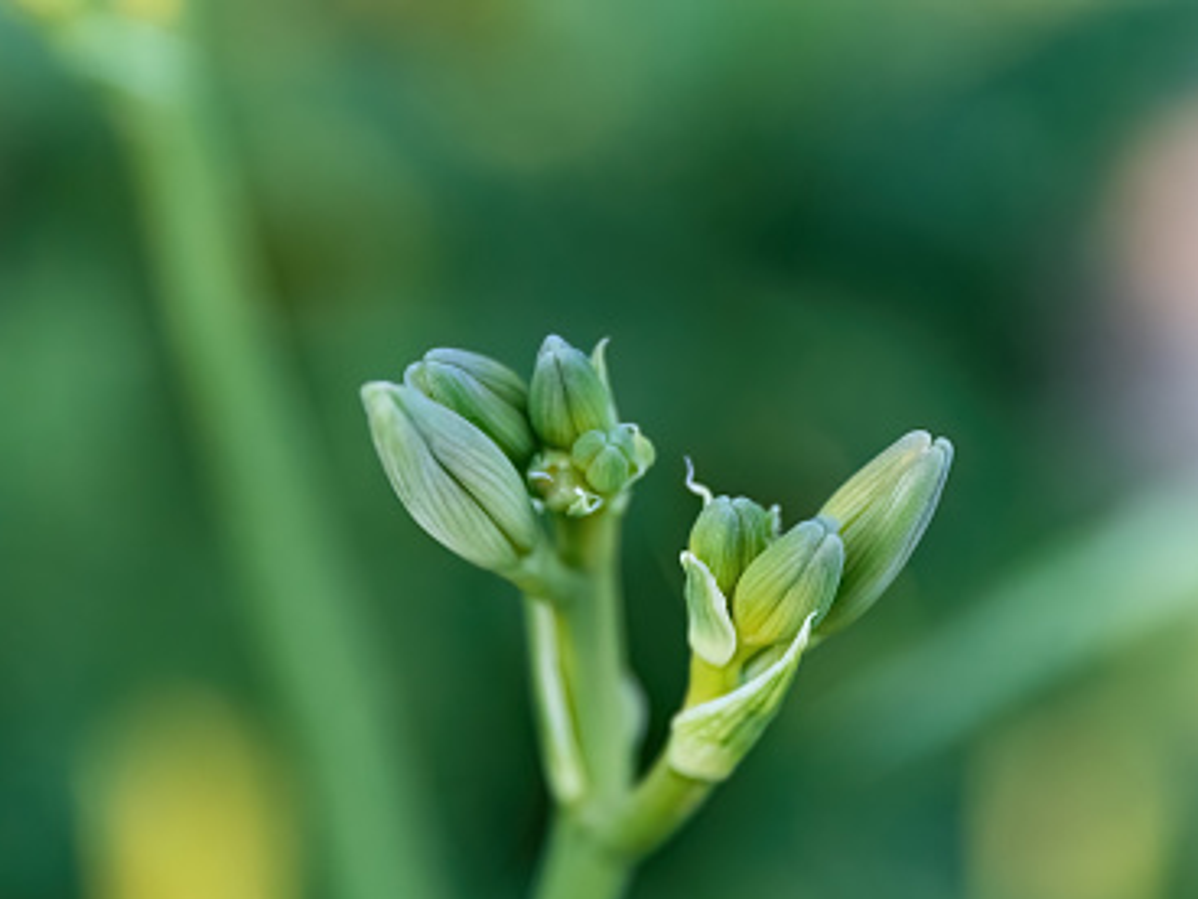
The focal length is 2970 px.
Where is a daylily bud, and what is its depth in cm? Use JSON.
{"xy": [883, 519], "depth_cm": 26.5}
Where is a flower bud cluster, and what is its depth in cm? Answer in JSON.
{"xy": [502, 447], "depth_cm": 27.8}
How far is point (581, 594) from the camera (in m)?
0.280
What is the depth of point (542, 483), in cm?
27.2
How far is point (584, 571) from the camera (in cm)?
27.9
